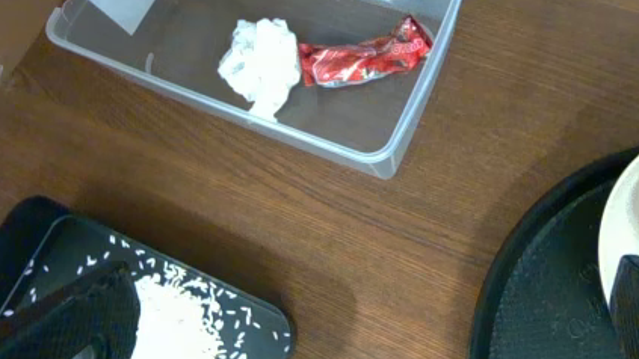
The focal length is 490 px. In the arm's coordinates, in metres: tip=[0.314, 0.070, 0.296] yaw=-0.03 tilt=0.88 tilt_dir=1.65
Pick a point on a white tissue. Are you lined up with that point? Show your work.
White tissue: at (259, 70)
Spot straight below the gripper: (430, 316)
Gap right in the picture ~ -0.142 m
Gap up in the picture ~ 0.199 m
Picture right, in the arm's axes = (cos(yaw), sin(yaw)) = (cos(-0.03), sin(-0.03)) = (1.000, -0.030)
Picture up, in the arm's axes = (-sin(yaw), cos(yaw)) = (0.030, 1.000)
Move = gap right * picture right + gap up * picture up = -0.142 * (1.000, -0.030) + 0.199 * (0.030, 1.000) = (-0.136, 0.203) m
Target = tip + move = (0.314, 0.070) + (-0.136, 0.203) = (0.178, 0.273) m
Distance to move = sqrt((-0.136)**2 + 0.203**2) = 0.244 m
Lined up (within 0.02 m)? 0.244 >= 0.02, so no
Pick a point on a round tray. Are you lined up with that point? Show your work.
Round tray: at (544, 335)
Spot straight below the gripper: (430, 316)
Gap right in the picture ~ 0.082 m
Gap up in the picture ~ -0.014 m
Picture right, in the arm's axes = (cos(yaw), sin(yaw)) = (cos(-0.03), sin(-0.03)) = (1.000, -0.030)
Picture up, in the arm's axes = (-sin(yaw), cos(yaw)) = (0.030, 1.000)
Move = gap right * picture right + gap up * picture up = 0.082 * (1.000, -0.030) + (-0.014) * (0.030, 1.000) = (0.082, -0.016) m
Target = tip + move = (0.314, 0.070) + (0.082, -0.016) = (0.396, 0.054) m
Distance to move = sqrt(0.082**2 + (-0.016)**2) = 0.084 m
Lined up (within 0.02 m)? 0.084 >= 0.02, so no
